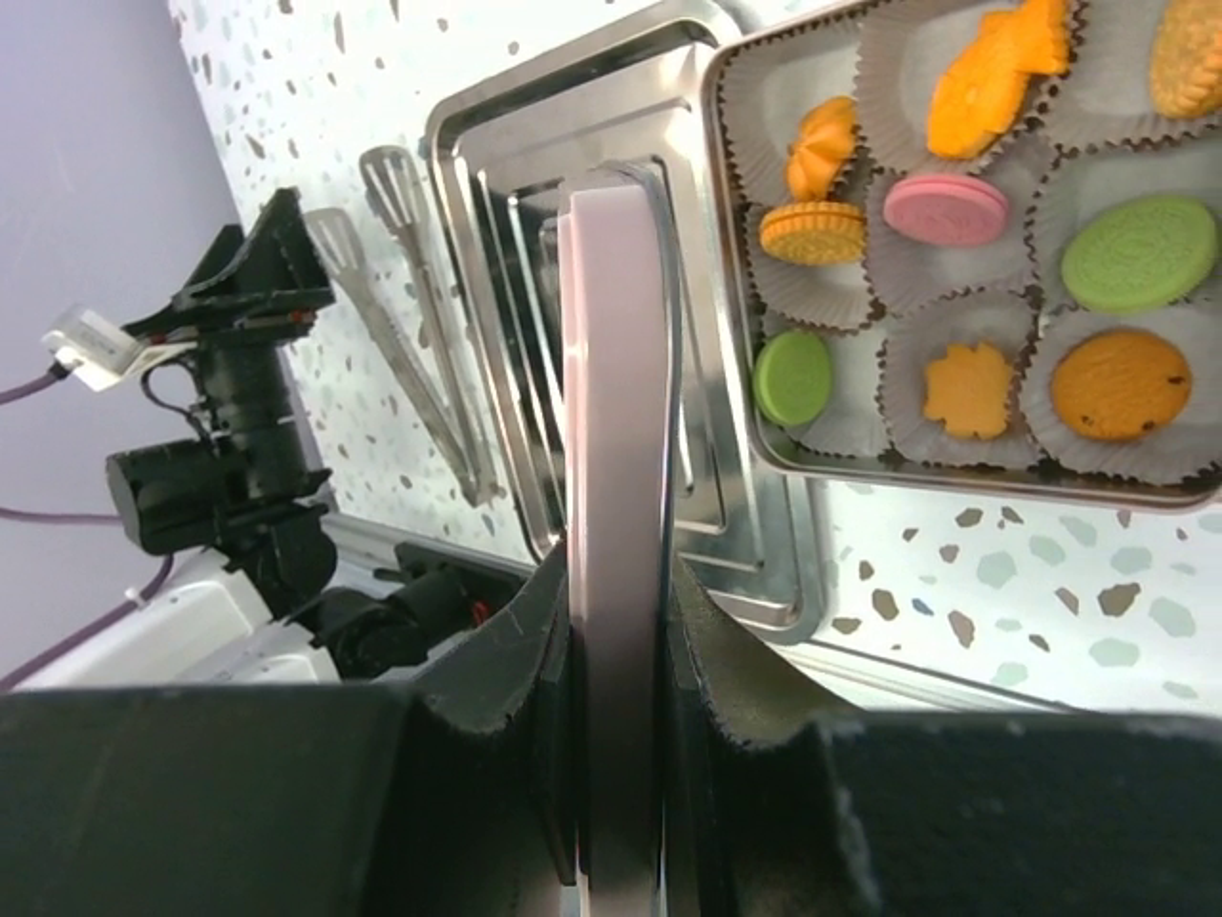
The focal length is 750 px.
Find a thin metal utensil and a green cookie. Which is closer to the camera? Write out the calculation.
Thin metal utensil: pixel (333, 230), depth ≈ 61.3 cm
Green cookie: pixel (1148, 253), depth ≈ 24.4 cm
Compare the depths: 24.4 < 61.3
Closer to the camera: green cookie
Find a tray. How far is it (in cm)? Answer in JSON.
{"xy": [1045, 482], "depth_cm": 28.8}
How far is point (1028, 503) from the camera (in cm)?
33.1
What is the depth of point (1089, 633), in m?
0.334
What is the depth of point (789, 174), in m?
0.312
